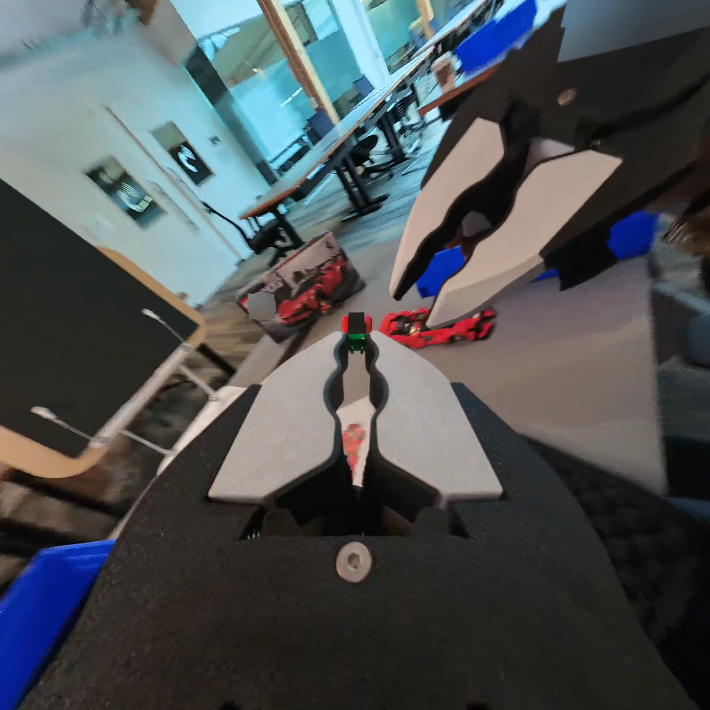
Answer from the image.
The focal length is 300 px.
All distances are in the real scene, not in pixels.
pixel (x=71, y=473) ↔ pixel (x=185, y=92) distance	6.094 m
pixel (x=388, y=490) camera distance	0.072 m
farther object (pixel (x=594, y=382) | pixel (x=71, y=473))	pixel (x=71, y=473)
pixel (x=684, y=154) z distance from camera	0.098 m
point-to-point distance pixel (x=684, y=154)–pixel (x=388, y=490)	0.144 m
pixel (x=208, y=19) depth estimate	4.078 m
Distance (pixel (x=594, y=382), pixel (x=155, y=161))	5.609 m
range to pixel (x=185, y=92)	4.445 m
